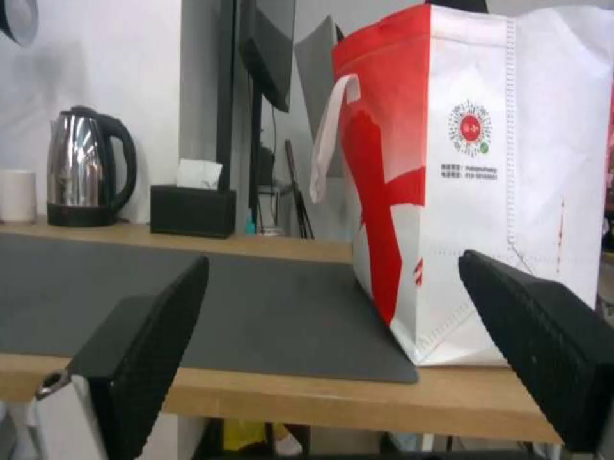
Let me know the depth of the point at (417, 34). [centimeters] 30.6 cm.
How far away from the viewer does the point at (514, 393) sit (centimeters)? 29.0 cm.
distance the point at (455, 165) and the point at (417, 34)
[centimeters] 10.6 cm.
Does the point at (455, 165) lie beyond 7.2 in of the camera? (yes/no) Yes.
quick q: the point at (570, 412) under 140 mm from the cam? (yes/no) Yes.
